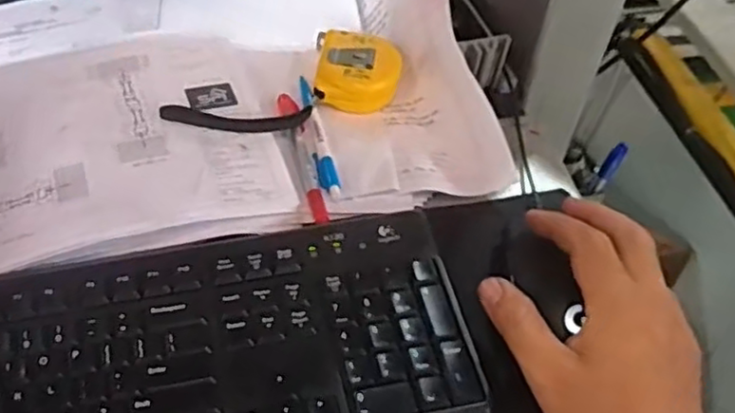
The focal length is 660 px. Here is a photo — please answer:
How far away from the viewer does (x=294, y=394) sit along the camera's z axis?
0.361m

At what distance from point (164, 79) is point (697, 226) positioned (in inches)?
45.07

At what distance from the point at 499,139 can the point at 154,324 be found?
10.62 inches

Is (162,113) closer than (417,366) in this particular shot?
No

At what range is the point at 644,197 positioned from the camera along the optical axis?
1475 mm

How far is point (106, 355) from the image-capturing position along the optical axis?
14.23 inches

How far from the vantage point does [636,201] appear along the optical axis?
4.885 feet

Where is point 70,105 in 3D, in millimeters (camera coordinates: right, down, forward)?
(-220, -75, 472)

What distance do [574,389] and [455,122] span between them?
0.737 ft

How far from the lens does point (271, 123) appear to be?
1.617 feet

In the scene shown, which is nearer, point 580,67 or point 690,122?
point 580,67

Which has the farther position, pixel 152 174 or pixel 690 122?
pixel 690 122

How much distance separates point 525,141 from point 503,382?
203mm

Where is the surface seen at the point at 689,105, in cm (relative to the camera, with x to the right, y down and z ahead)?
(56.3, -17.3, 129.8)

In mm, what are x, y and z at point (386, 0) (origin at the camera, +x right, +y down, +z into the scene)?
(13, -174, 590)

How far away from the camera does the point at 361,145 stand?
0.494 metres

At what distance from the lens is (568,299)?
398 millimetres

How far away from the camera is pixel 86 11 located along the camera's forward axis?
0.563 m

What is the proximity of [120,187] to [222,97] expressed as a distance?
0.380 ft

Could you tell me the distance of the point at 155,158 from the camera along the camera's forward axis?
444mm

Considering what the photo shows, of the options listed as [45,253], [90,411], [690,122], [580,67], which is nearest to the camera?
[90,411]

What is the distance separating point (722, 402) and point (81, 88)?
4.302 ft

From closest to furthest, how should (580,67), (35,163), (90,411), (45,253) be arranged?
(90,411) < (45,253) < (35,163) < (580,67)
